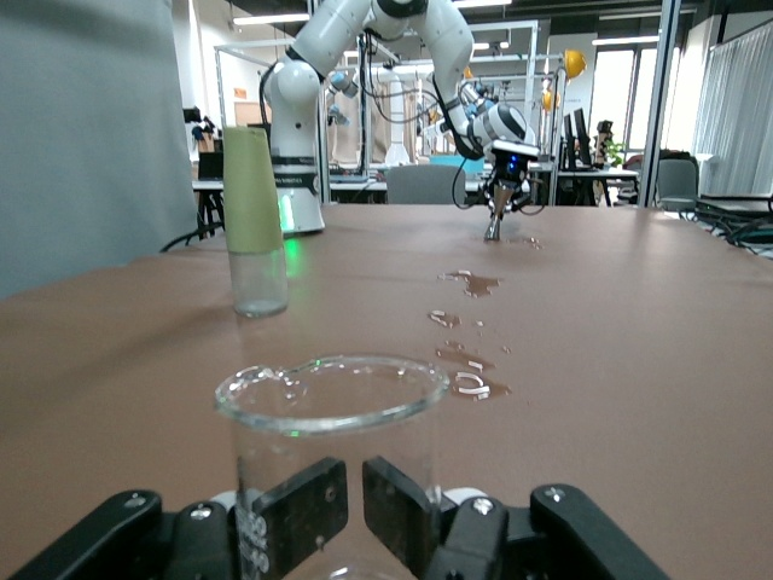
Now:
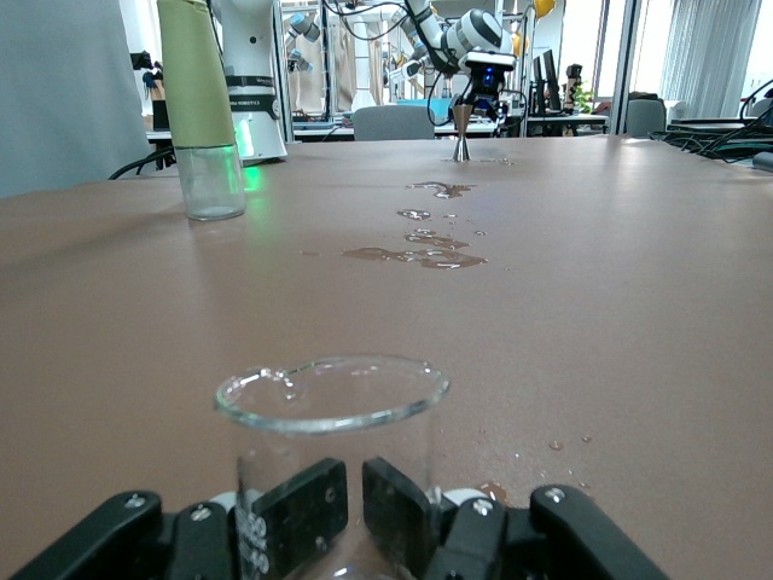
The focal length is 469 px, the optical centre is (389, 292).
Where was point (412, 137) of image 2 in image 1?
[443, 200]
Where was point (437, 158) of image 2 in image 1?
[467, 236]
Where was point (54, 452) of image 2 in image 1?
out of view
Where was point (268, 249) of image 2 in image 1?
[309, 361]
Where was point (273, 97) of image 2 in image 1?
[314, 174]
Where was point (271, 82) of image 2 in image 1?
[312, 161]
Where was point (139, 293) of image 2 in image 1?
[196, 413]
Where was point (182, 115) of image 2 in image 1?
[237, 225]
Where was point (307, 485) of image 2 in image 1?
on the gripper
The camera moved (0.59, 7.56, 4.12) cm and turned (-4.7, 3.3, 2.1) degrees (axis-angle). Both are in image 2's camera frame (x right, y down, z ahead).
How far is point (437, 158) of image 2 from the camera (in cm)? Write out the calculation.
Same point in image 1: (467, 236)
Lens distortion: small
Corrected for the turn = (467, 236) rotated by (4.7, -3.3, -2.1) degrees = (438, 195)
Parallax in y = 195 − 158 = 37 px
Pixels from centre = 195 − 292 = -97 px
Depth = (focal length × move down − pixels from centre × move ahead) / parallax = (469 × 7.56 − (-97) × 4.12) / 37 = (3545.64 − (-399.64)) / 37 = 3945.28 / 37 = 106.6 cm
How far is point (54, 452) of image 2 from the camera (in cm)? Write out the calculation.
Same point in image 1: out of view, so can't triangulate
Depth by eye ≈ 18.7 cm
